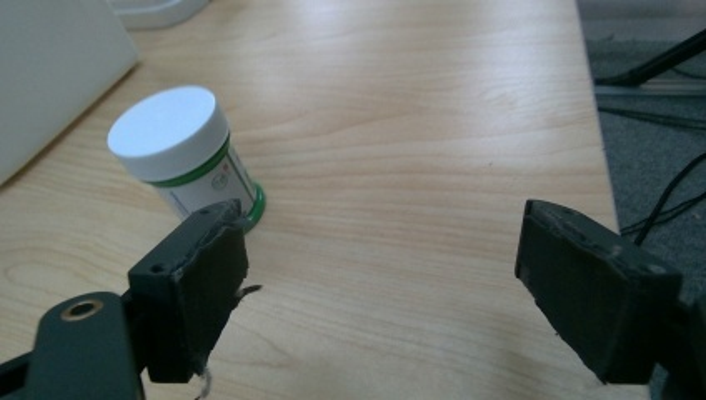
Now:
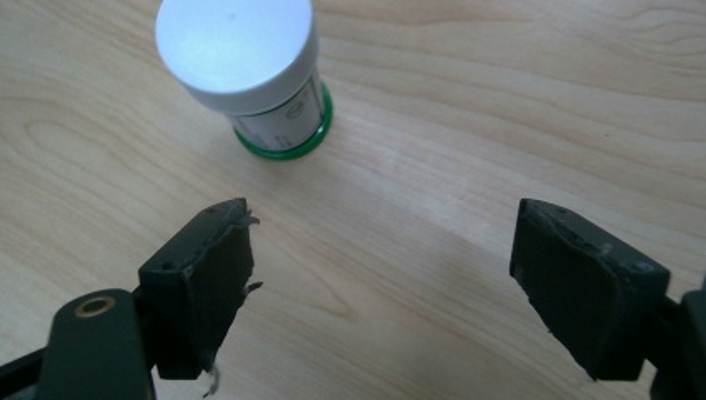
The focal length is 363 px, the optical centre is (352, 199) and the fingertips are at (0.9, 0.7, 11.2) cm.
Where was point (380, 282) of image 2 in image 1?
[319, 324]
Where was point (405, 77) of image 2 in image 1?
[321, 165]
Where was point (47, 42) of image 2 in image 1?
[43, 208]
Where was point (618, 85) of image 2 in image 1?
[487, 133]
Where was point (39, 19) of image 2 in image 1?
[41, 195]
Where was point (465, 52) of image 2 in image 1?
[365, 140]
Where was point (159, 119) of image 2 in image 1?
[123, 239]
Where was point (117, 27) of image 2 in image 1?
[100, 186]
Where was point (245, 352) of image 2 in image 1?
out of view
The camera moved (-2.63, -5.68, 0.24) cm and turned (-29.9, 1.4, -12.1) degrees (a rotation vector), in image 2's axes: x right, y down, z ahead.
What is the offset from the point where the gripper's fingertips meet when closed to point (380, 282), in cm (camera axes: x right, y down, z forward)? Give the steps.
In image 1: (319, 324)
Lens distortion: small
Corrected for the turn = (319, 324) rotated by (29.9, -1.4, 12.1) degrees = (306, 120)
Parallax in y = 120 − 282 = -162 px
Pixels from centre = 120 − 199 = -79 px
Depth = (focal length × move down − pixels from centre × move ahead) ÷ parallax = (363 × (-5.68) − (-79) × 0.24) ÷ (-162) = (-2061.84 − (-18.96)) ÷ (-162) = -2042.88 ÷ (-162) = 12.6 cm
Right of the camera = (x − centre x) × depth ÷ focal length = (380 − 352) × 12.6 ÷ 363 = 1.0 cm
Down from the camera = (y − centre y) × depth ÷ focal length = (282 − 199) × 12.6 ÷ 363 = 2.9 cm
From the fingertips = (right, down, depth) − fingertips = (1.0, 2.9, 12.6) − (0.9, 0.7, 11.2) = (0.1, 2.2, 1.4) cm
Would the fingertips close on that exact spot? no
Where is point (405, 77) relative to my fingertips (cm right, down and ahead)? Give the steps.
In image 1: (321, 165)
Lens distortion: small
Corrected for the turn = (321, 165) rotated by (29.9, -1.4, 12.1) degrees = (337, -65)
Parallax in y = -65 − 77 = -142 px
Pixels from centre = -65 − 199 = -264 px
Depth = (focal length × move down − pixels from centre × move ahead) ÷ parallax = (363 × (-5.68) − (-264) × 0.24) ÷ (-142) = (-2061.84 − (-63.36)) ÷ (-142) = -1998.48 ÷ (-142) = 14.1 cm
Right of the camera = (x − centre x) × depth ÷ focal length = (405 − 352) × 14.1 ÷ 363 = 2.1 cm
Down from the camera = (y − centre y) × depth ÷ focal length = (77 − 199) × 14.1 ÷ 363 = -4.7 cm
From the fingertips = (right, down, depth) − fingertips = (2.1, -4.7, 14.1) − (0.9, 0.7, 11.2) = (1.2, -5.4, 2.9) cm
Would the fingertips close on that exact spot? no
